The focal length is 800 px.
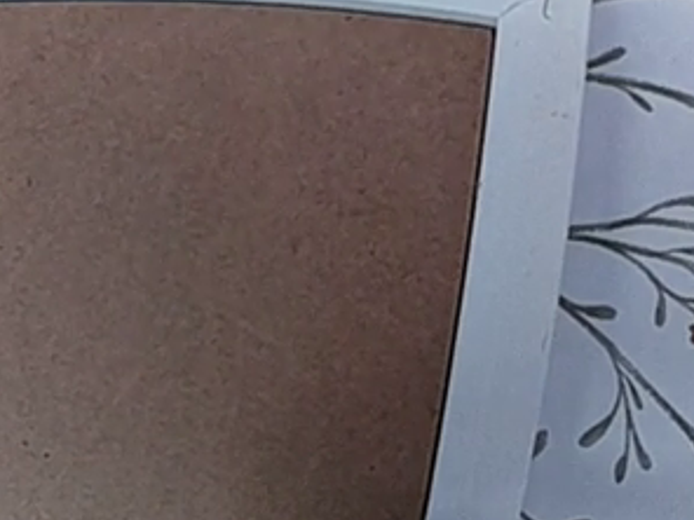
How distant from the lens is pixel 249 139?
0.453ft

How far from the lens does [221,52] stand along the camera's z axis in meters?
0.140

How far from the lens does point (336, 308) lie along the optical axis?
135 mm

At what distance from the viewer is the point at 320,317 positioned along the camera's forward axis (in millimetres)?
135

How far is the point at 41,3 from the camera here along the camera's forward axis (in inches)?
5.70

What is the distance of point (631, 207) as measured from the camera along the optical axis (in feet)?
0.446

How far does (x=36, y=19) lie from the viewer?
145mm

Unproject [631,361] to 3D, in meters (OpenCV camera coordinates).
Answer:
(0.050, 0.017, 0.134)

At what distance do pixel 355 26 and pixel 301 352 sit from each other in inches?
2.27

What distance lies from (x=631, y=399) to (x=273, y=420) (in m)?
0.063

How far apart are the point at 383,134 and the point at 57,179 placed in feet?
0.197

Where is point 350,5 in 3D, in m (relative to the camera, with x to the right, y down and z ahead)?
(0.001, -0.045, 0.138)

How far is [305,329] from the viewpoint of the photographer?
0.135 meters

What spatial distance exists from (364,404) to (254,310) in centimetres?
2.5

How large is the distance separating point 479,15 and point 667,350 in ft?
0.220

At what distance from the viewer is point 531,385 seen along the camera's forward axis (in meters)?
0.131

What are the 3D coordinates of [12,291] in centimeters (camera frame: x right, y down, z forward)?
(-6.2, 0.5, 14.1)
